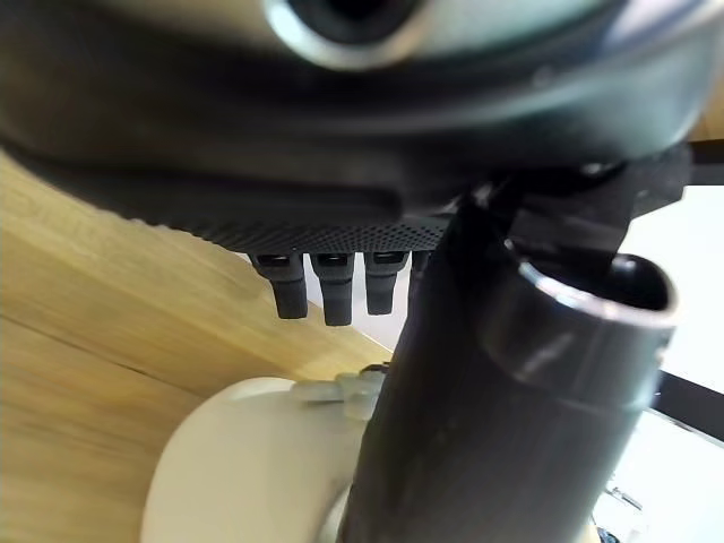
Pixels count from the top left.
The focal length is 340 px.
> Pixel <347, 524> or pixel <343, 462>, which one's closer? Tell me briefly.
Closer: pixel <347, 524>
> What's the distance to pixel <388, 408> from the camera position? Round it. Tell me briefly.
Close to 3 inches.
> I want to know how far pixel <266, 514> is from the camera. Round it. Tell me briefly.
Roughly 6 inches from the viewpoint.
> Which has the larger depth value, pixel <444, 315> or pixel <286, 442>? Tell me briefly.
Pixel <286, 442>, it's more distant.
